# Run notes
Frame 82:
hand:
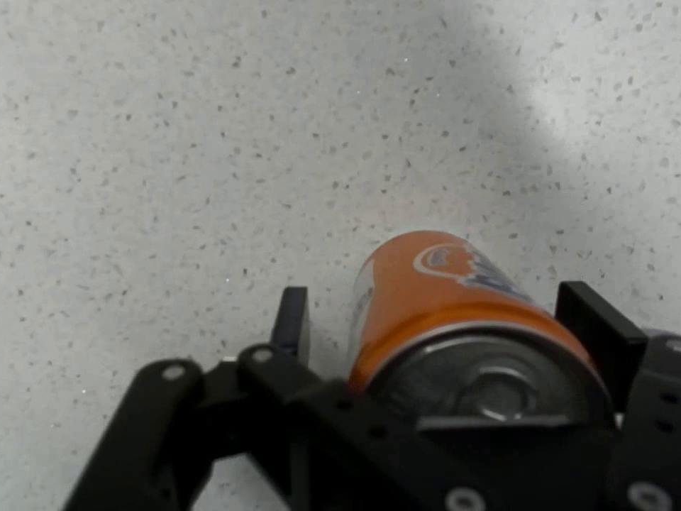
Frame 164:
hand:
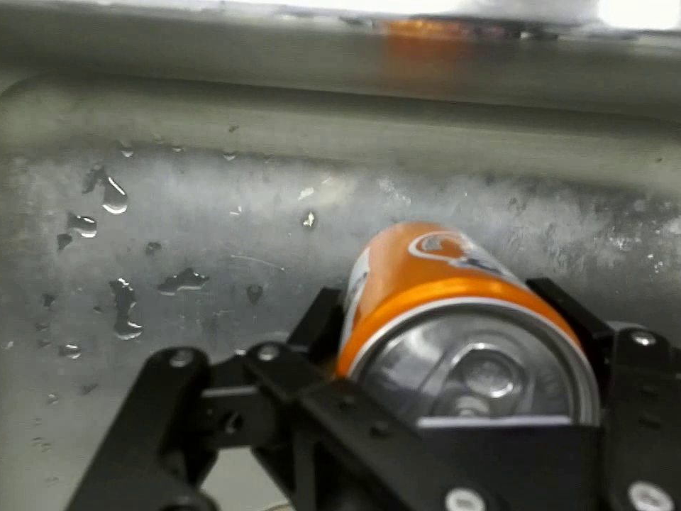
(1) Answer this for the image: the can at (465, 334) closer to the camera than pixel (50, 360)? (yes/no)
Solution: yes
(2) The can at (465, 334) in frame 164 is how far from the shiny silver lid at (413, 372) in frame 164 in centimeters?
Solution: 1.5 centimeters
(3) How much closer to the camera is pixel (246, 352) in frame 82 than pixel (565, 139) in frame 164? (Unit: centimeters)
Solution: 12.1 centimeters
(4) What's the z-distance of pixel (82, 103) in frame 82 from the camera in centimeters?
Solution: 19.6 centimeters
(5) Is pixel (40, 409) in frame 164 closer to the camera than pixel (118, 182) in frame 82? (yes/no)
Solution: no
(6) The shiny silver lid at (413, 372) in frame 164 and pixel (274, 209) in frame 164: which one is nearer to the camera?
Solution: the shiny silver lid at (413, 372) in frame 164
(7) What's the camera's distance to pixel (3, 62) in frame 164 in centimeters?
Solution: 21.0 centimeters
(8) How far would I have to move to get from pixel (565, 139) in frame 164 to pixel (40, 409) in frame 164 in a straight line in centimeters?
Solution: 30.5 centimeters
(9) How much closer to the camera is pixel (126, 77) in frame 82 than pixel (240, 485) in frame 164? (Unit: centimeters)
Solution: 10.0 centimeters
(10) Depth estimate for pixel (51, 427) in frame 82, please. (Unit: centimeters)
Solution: 22.4 centimeters
